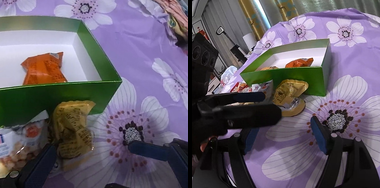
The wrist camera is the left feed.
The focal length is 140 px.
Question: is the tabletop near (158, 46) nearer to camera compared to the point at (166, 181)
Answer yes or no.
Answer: No.

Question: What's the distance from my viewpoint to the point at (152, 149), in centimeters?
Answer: 14.1

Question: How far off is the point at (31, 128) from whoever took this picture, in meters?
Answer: 0.109

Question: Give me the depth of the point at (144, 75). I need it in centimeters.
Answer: 34.0

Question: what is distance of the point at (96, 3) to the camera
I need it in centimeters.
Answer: 45.9

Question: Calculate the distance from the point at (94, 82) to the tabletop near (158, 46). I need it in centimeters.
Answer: 56.6

